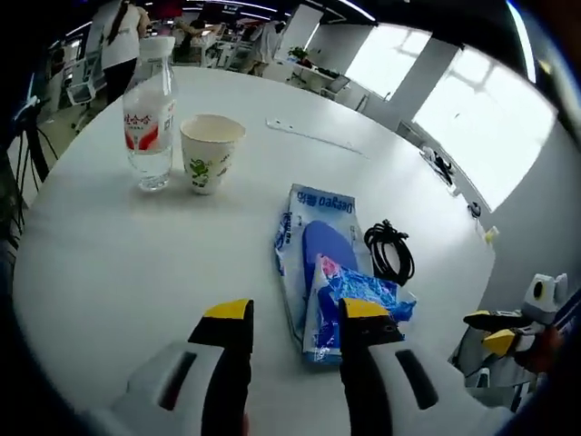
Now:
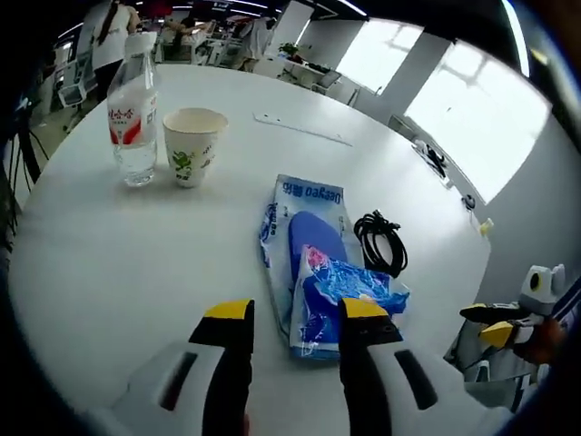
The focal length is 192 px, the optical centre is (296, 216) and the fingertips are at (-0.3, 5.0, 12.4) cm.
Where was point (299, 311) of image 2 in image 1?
[313, 318]
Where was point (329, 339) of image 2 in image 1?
[338, 343]
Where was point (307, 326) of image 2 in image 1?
[320, 332]
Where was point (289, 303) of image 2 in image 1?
[302, 311]
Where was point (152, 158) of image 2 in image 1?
[168, 164]
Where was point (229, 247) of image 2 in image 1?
[244, 255]
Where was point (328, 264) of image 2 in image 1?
[340, 273]
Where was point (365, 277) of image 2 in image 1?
[374, 285]
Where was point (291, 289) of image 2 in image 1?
[305, 297]
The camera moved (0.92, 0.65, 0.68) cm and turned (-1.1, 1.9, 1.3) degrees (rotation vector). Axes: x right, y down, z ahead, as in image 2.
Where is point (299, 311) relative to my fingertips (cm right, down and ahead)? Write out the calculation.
Same point in image 1: (313, 318)
Lens distortion: too large to triangulate
Depth by eye ≈ 13.5 cm
Right of the camera ≈ 0.2 cm
Down from the camera ≈ 7.3 cm
Offset = (right, down, depth) − fingertips = (0.2, 7.3, 13.5) − (-0.3, 5.0, 12.4) = (0.5, 2.3, 1.1) cm
Between the fingers? no
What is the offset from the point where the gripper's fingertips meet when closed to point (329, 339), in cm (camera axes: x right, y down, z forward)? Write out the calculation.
Same point in image 1: (338, 343)
Lens distortion: too large to triangulate
Depth by eye ≈ 13.3 cm
Right of the camera ≈ 2.7 cm
Down from the camera ≈ 10.1 cm
Offset = (right, down, depth) − fingertips = (2.7, 10.1, 13.3) − (-0.3, 5.0, 12.4) = (3.0, 5.1, 0.9) cm
Between the fingers? no
